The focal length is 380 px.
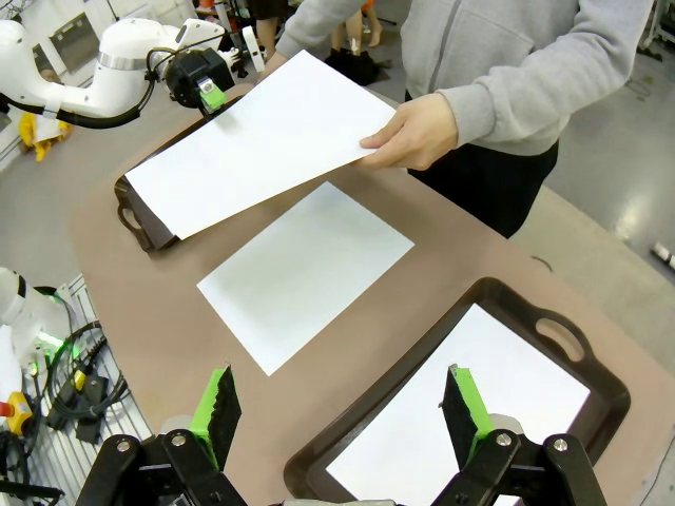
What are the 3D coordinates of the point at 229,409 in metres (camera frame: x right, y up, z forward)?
(-0.040, -0.052, 0.127)

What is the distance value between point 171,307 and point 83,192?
7.994 feet

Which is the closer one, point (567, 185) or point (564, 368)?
point (564, 368)

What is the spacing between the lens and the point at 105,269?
0.659 metres

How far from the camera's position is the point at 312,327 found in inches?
21.04

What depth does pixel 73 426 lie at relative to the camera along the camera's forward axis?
24.03 inches

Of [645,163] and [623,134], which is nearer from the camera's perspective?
[645,163]

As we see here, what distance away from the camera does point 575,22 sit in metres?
0.369

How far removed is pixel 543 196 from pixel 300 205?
1.459m

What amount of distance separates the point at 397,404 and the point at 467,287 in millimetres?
197

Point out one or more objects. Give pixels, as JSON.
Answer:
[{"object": "held sheet", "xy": [264, 137]}]

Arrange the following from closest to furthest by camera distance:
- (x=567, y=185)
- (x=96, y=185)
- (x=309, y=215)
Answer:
(x=309, y=215), (x=567, y=185), (x=96, y=185)

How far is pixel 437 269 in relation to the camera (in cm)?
55.3

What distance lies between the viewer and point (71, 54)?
9.303 ft

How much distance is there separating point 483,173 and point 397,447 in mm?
548

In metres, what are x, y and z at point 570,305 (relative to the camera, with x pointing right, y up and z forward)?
(0.338, -0.059, 0.486)

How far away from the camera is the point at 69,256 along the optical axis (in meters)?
2.002

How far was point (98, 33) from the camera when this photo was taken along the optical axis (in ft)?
9.475
